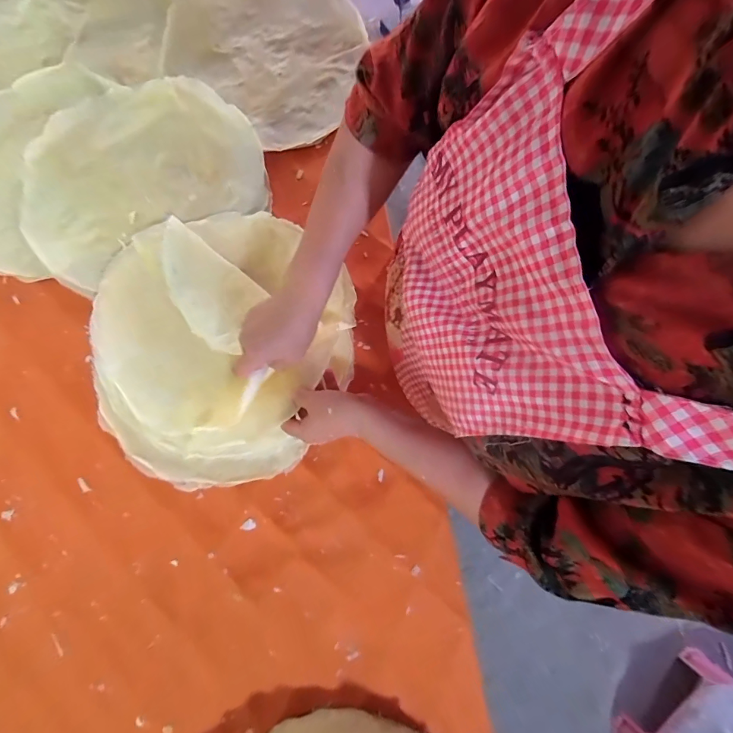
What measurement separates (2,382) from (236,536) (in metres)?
0.420

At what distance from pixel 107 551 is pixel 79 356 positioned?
0.285 metres

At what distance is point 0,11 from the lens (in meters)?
0.699

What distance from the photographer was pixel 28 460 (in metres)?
0.537

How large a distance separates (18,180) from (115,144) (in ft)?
0.550

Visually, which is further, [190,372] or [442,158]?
[190,372]

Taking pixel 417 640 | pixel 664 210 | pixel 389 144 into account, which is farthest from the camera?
pixel 417 640

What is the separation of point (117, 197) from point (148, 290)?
0.194 meters

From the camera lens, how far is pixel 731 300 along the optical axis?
149 millimetres

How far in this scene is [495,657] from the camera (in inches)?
47.41

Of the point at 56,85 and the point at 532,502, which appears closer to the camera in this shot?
the point at 532,502

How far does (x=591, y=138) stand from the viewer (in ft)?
0.569

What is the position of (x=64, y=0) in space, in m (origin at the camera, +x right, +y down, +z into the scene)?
(-0.565, -0.683, 0.707)

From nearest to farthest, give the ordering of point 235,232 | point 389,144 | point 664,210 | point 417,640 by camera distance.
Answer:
1. point 664,210
2. point 389,144
3. point 417,640
4. point 235,232

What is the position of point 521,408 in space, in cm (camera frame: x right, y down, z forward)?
(10.6, 2.9, 25.8)

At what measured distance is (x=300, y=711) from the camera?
0.471 m

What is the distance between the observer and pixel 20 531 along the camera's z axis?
0.506 metres

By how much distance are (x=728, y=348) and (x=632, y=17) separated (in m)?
0.139

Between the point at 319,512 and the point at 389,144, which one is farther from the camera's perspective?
the point at 319,512

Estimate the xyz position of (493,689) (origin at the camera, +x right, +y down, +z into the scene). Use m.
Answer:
(0.394, 1.004, 1.175)

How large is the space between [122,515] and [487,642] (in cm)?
121.3

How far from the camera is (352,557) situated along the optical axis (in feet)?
1.658

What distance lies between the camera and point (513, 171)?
21.1cm
